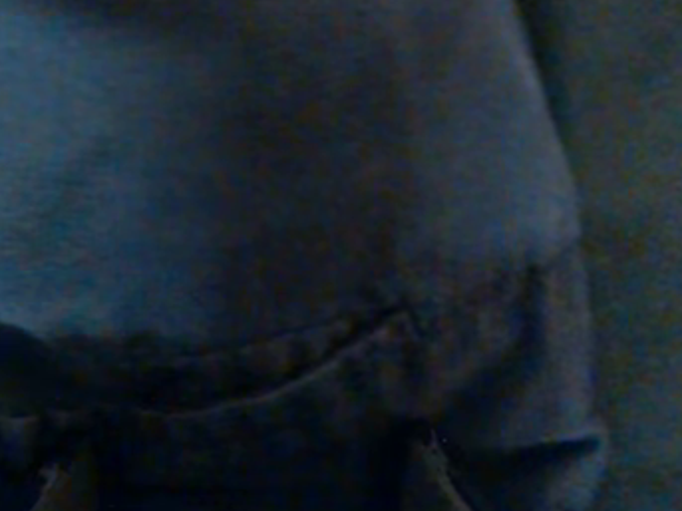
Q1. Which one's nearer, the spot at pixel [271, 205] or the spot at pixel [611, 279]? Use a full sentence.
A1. For the spot at pixel [271, 205] versus the spot at pixel [611, 279], closer to the camera is the spot at pixel [271, 205].

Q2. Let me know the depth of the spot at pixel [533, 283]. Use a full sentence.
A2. The spot at pixel [533, 283] is at a depth of 10.5 centimetres.

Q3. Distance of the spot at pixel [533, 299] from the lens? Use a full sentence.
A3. The spot at pixel [533, 299] lies at roughly 10.6 centimetres from the camera.

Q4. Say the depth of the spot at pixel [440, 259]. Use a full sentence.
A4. The camera is separated from the spot at pixel [440, 259] by 10.1 centimetres.

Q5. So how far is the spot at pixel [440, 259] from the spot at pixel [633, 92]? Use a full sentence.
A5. As the crow flies, the spot at pixel [440, 259] to the spot at pixel [633, 92] is 4.3 centimetres.

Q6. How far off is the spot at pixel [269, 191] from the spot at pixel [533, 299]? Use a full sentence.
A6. The 3D distance between the spot at pixel [533, 299] and the spot at pixel [269, 191] comes to 4.5 centimetres.

